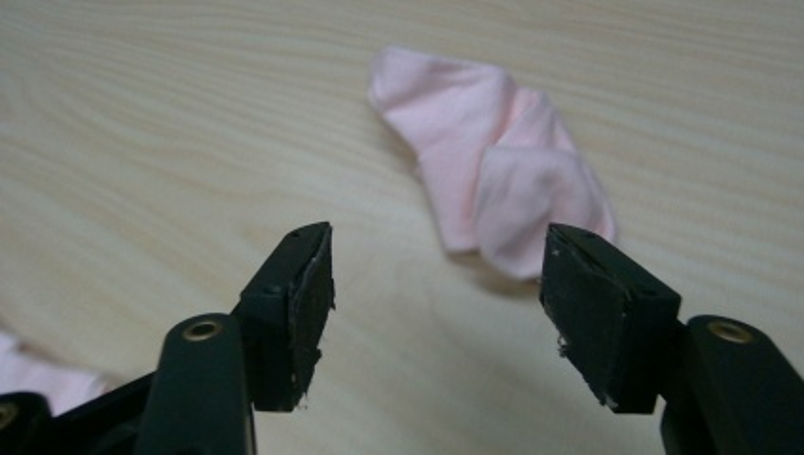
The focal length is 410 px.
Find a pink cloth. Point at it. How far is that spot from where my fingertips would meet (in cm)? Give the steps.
Where the fingertips would meet: at (433, 251), depth ≈ 11.2 cm
Pink cloth: at (437, 93), depth ≈ 18.6 cm
Forward = object depth - fingertip depth = 18.6 - 11.2 = 7.4 cm
Right of the fingertips ≈ 0.7 cm
Down from the fingertips ≈ -6.7 cm
Distance = √(forward² + right² + down²) = √(7.4² + 0.7² + (-6.7)²) = 10.0 cm
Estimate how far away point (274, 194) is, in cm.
19.8
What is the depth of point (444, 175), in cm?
17.6
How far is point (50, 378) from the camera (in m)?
0.17
